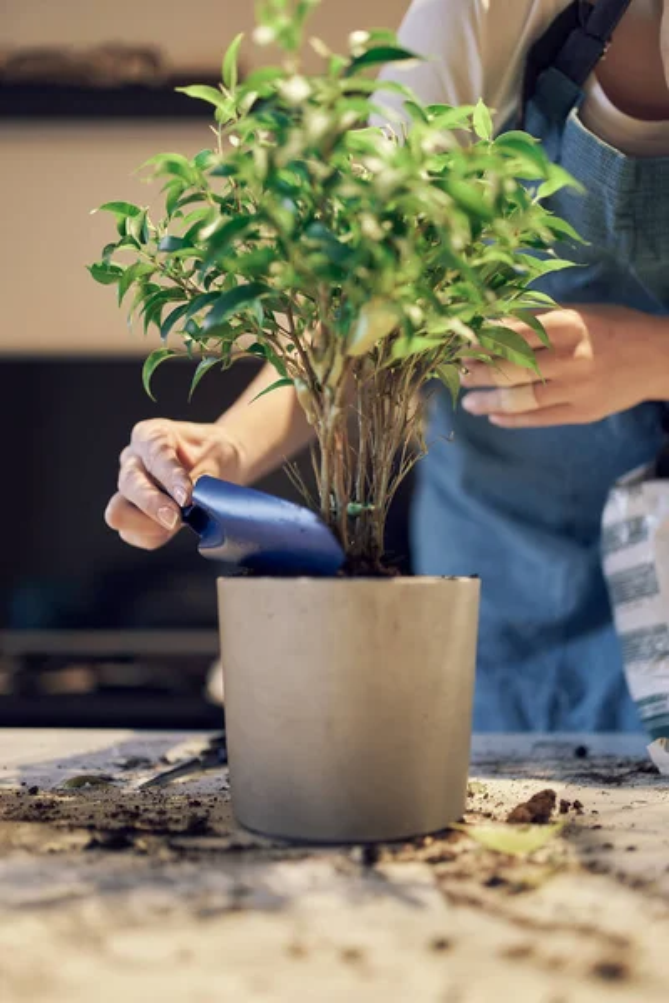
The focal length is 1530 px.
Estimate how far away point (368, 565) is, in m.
1.043
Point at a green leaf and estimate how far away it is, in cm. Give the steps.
Pixel: (510, 836)
Endpoints: (450, 826), (557, 834)
Span in the image = sqrt((557 - 450)^2 + (834 - 826)^2) = 107 px
Real span ≈ 7.0 cm
Depth = focal length * real span / span in the image = 1530 * 7.0 / 107 = 100.1 cm
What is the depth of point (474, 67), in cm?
142.8
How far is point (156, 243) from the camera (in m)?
1.072
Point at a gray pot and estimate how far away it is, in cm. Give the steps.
Pixel: (347, 702)
Endpoints: (343, 840), (353, 579)
Span in the image = sqrt((353 - 343)^2 + (840 - 579)^2) = 261 px
Real span ≈ 17.0 cm
Depth = focal length * real span / span in the image = 1530 * 17.0 / 261 = 99.7 cm
